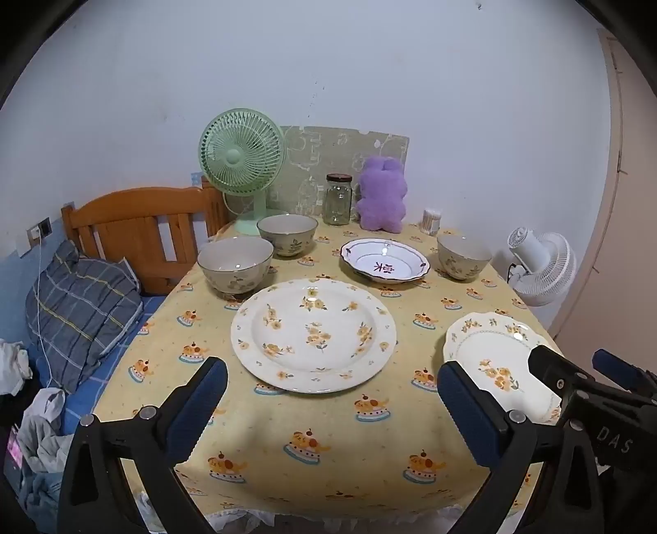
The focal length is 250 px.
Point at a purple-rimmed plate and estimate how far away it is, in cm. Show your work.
Location: (385, 261)
Edge pixels: (339, 254), (430, 268)
Span in pixels = √((430 - 339)² + (268 - 254)²) = 92 px
Physical span ≈ 17.6 cm
Depth = focal length × physical span / span in pixels = 250 × 17.6 / 92 = 47.8 cm
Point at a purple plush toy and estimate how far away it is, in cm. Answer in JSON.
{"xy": [382, 195], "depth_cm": 64.0}
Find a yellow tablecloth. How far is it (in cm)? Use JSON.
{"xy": [246, 431], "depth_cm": 21.0}
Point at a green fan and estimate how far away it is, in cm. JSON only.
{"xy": [242, 164], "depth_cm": 47.9}
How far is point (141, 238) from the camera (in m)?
0.77
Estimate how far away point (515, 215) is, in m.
0.74
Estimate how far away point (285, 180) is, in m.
0.71
